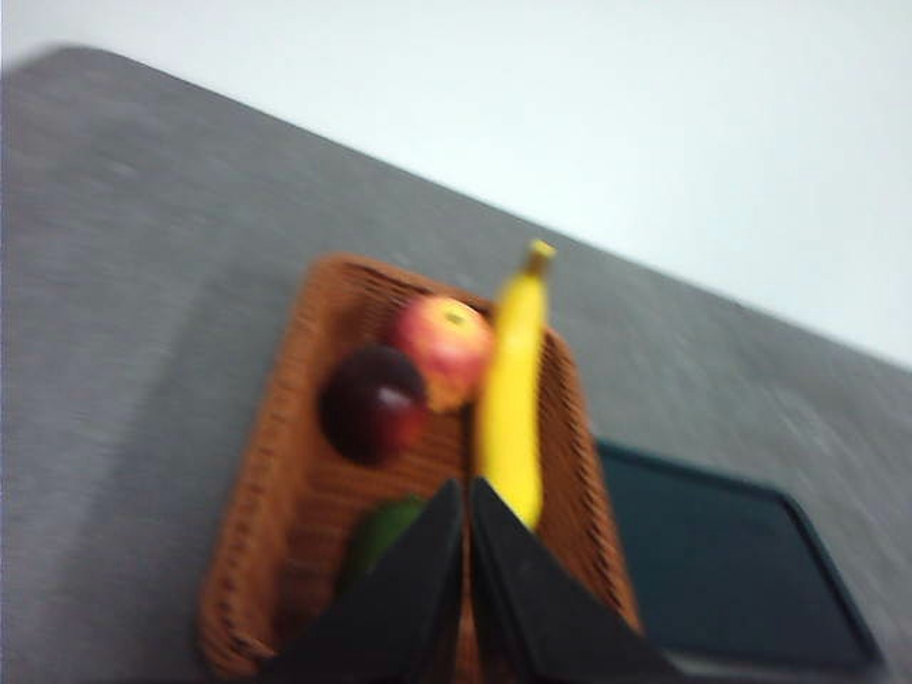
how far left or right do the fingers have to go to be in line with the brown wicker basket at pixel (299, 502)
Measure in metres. left 0.089 m
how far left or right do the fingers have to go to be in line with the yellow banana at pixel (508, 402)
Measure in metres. right 0.025 m
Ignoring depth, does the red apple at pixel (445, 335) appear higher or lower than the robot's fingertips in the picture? higher
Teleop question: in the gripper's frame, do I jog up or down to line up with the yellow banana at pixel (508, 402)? down
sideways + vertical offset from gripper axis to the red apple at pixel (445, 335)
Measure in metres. left 0.014 m, down 0.065 m
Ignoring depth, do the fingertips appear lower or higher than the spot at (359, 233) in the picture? lower
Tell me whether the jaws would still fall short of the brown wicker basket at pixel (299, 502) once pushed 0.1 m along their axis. yep
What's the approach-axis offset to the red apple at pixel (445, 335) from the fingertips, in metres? 0.271 m
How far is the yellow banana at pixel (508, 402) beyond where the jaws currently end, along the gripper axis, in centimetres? 26.8 cm
